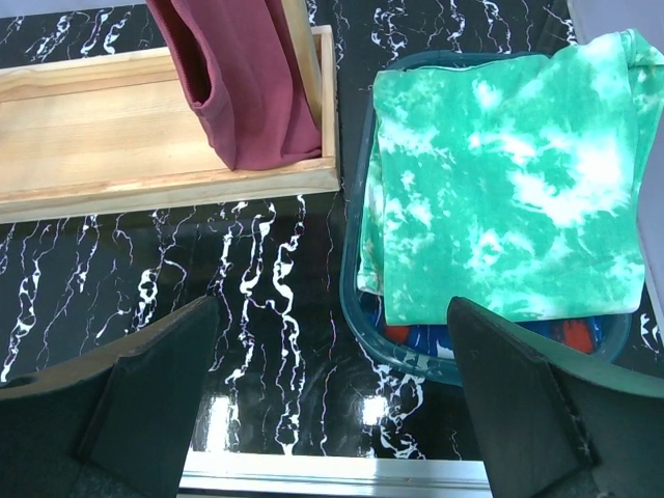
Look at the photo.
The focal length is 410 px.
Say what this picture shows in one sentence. Two dark gripper fingers reach over a glossy black marbled surface holding a wooden tray with a burgundy cloth draped in it and a blue-rimmed container with a folded green and white mottled cloth on top.
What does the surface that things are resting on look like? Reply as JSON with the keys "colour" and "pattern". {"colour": "black", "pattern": "white marble-like veins"}
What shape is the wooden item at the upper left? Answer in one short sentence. It is rectangular with raised edges.
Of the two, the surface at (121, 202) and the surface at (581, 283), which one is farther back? The surface at (121, 202)
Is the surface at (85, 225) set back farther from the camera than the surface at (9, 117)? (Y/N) N
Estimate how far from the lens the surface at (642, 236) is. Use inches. 17.0in
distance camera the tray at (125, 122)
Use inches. 23.5in
